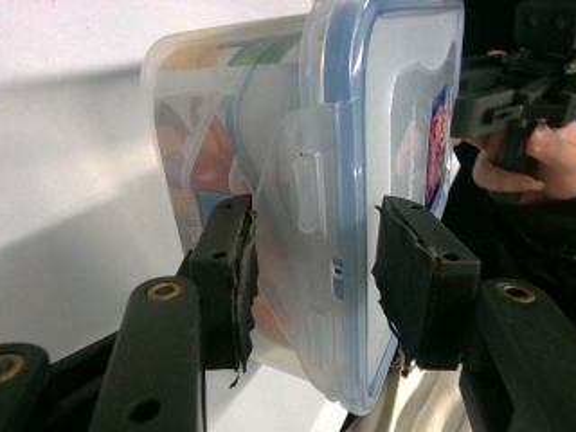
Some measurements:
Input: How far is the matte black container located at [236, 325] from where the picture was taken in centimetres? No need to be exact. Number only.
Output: Matte black container not visible
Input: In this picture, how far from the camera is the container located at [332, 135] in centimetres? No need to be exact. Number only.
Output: 9
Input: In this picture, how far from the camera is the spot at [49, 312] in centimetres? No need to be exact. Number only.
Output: 12
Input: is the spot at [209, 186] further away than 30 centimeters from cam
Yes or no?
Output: No
